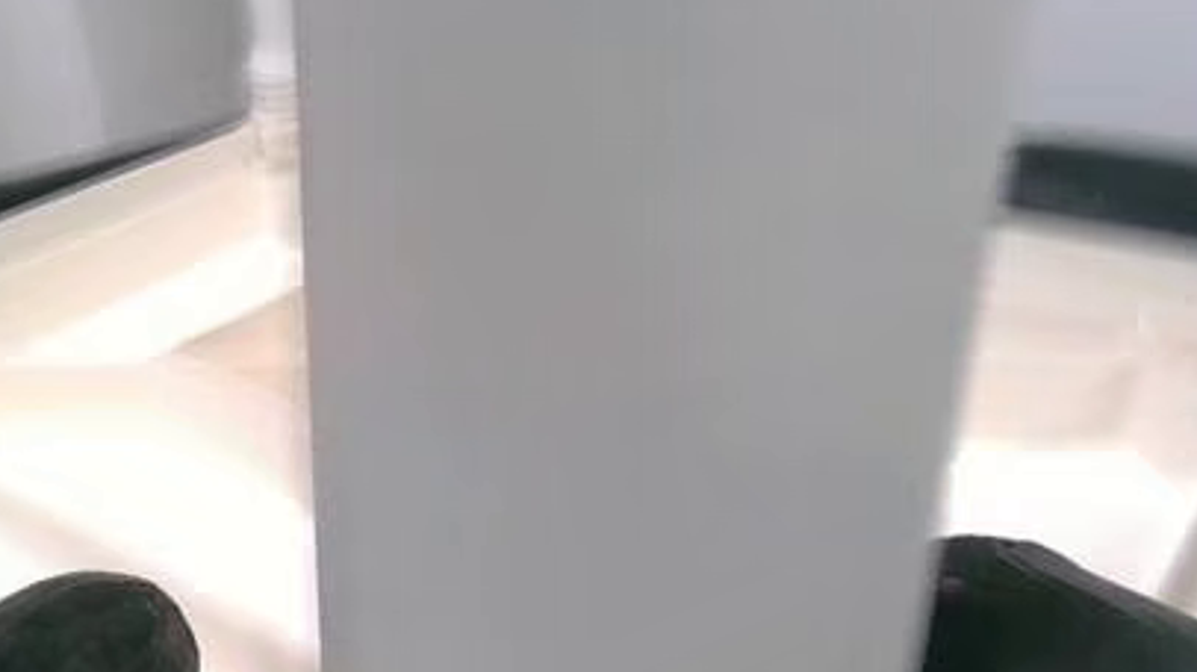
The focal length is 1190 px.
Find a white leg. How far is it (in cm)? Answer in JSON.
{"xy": [720, 496], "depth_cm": 5.8}
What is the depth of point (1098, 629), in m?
0.071
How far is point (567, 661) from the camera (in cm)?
6.1
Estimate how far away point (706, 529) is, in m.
0.059
